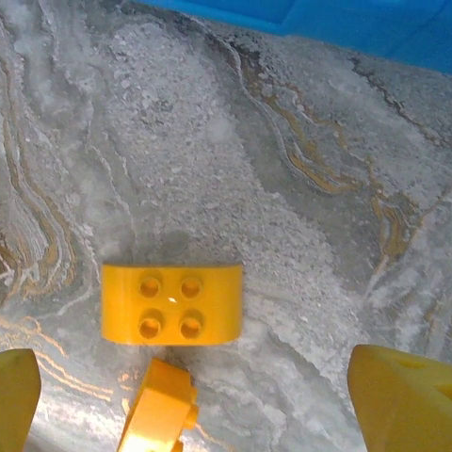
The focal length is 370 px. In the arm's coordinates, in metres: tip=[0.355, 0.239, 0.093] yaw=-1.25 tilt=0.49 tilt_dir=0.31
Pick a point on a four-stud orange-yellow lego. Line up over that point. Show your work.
Four-stud orange-yellow lego: at (171, 301)
Spot straight below the gripper: (193, 321)
Error right in the image ≈ -0.008 m
Error up in the image ≈ 0.008 m
Image right, in the arm's axes = (cos(yaw), sin(yaw)) = (cos(-1.25), sin(-1.25)) = (0.315, -0.949)
Image up, in the arm's axes = (-sin(yaw), cos(yaw)) = (0.949, 0.315)
Move = error right × image right + error up × image up = -0.008 × (0.315, -0.949) + 0.008 × (0.949, 0.315) = (0.005, 0.010) m
New position = tip + move = (0.355, 0.239) + (0.005, 0.010) = (0.360, 0.249) m
Length of the move = √(0.005² + 0.010²) = 0.011 m
Lined up before the move (within 0.02 m)? 0.011 < 0.02, so yes
